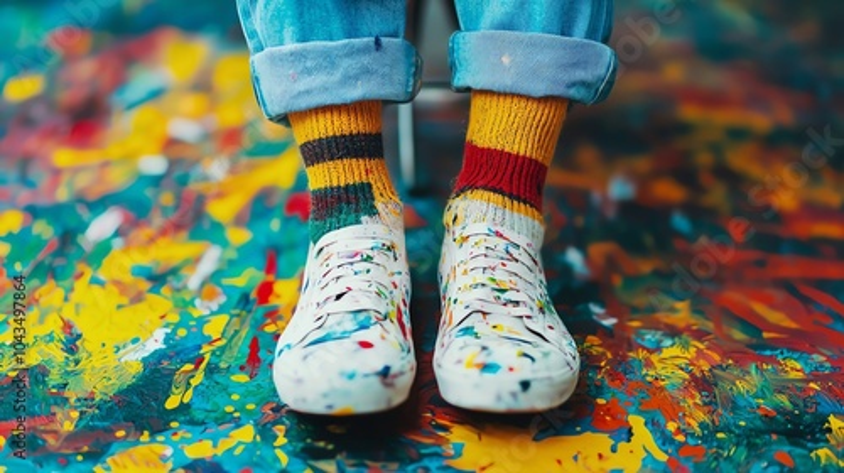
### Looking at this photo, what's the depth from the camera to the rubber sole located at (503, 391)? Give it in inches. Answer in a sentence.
The distance between the lens and the rubber sole located at (503, 391) is 37.7 inches.

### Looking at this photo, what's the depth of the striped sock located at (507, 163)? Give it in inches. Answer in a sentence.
The distance between the lens and the striped sock located at (507, 163) is 42.9 inches.

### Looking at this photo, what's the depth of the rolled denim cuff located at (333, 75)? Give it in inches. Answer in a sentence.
The distance between the lens and the rolled denim cuff located at (333, 75) is 41.0 inches.

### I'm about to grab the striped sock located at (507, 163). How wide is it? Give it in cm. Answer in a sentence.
To fit around the striped sock located at (507, 163), the fingers should spread 7.0 centimeters.

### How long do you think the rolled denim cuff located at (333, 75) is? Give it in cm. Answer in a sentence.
Lengthwise, the rolled denim cuff located at (333, 75) comes in at around 13.5 centimeters.

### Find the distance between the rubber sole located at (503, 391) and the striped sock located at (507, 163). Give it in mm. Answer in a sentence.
Measured point to point, the rubber sole located at (503, 391) and the striped sock located at (507, 163) are 219 millimeters apart.

